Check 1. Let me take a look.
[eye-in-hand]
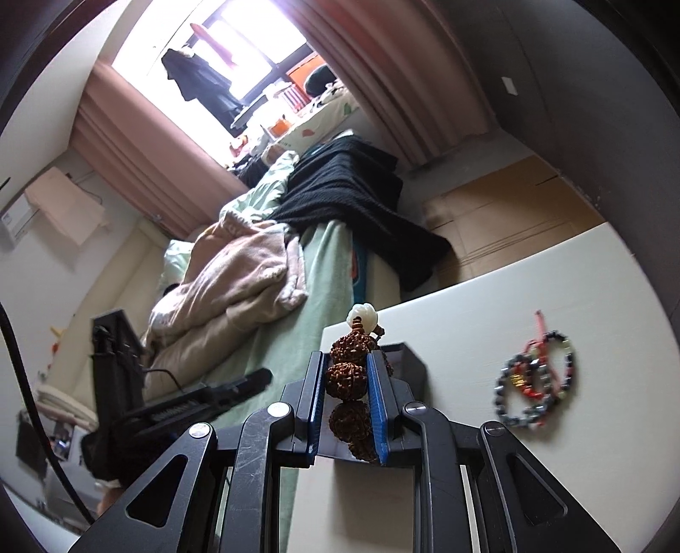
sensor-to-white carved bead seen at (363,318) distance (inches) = 5.9
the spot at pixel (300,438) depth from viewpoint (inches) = 2.8
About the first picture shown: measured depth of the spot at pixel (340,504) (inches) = 8.3
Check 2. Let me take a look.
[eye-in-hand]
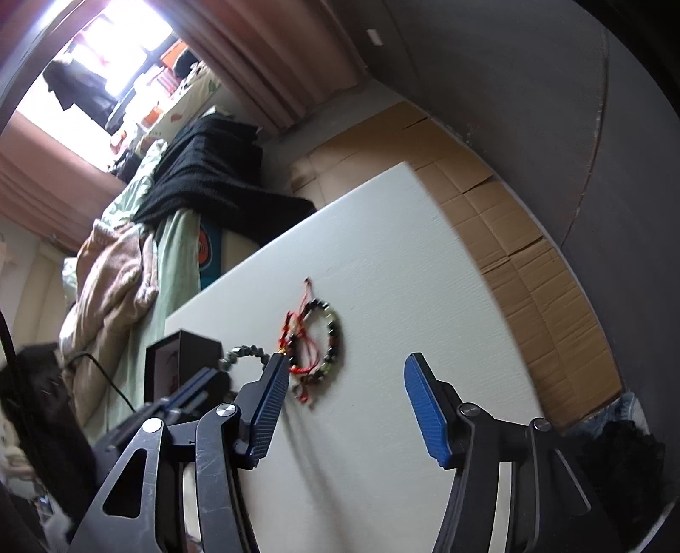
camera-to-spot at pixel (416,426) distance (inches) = 6.3
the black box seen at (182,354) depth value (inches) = 8.9
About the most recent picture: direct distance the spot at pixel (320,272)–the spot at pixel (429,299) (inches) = 4.2
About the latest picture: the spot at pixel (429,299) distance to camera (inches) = 7.3
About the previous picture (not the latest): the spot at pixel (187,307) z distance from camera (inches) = 23.3
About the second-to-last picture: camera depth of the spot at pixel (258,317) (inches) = 19.4
